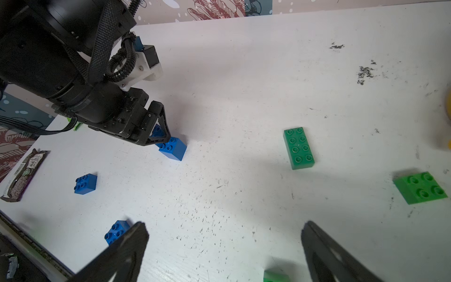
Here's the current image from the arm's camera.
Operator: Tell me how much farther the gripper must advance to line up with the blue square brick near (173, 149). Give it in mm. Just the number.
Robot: 199
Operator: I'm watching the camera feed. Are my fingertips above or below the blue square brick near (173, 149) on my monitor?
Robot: below
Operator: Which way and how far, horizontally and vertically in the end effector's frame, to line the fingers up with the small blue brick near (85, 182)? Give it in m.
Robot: left 0.299, down 0.140
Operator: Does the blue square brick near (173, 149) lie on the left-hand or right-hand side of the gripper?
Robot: left
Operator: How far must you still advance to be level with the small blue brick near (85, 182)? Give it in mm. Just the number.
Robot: 198
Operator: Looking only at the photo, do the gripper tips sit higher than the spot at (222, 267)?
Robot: yes
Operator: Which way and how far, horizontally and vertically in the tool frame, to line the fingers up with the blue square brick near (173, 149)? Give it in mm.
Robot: left 100, down 63
